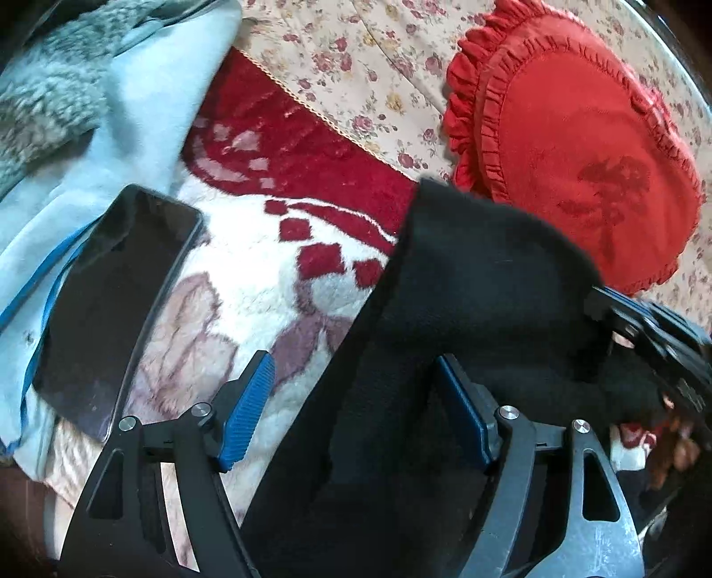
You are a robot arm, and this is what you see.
(1) What's the depth of pixel (266, 249) in this frame? Answer in millimeters. Return JSON.
Solution: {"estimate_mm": 166}
(2) What's the range from the camera to pixel (447, 341)? Answer in millimeters. Return JSON.
Solution: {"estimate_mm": 124}
(3) Which one is farther, camera-wise: pixel (293, 400) or pixel (334, 232)? Return JSON.
Solution: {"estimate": "pixel (334, 232)"}
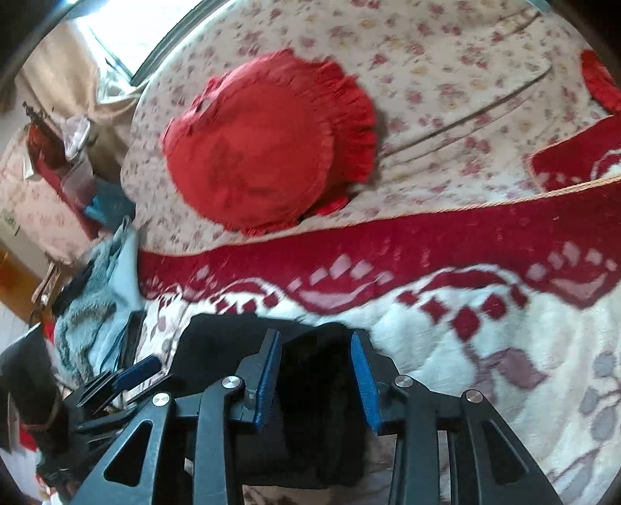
(4) What's the depth of pixel (143, 343) in this frame? Answer in millimeters. Return JSON.
Solution: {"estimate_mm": 397}
(5) What's the range from the camera to pixel (500, 186)? Answer in millimeters. Return JSON.
Solution: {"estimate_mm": 265}
(6) Which one is farther, camera-wise: pixel (435, 286) or pixel (300, 170)? Return JSON.
Solution: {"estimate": "pixel (300, 170)"}
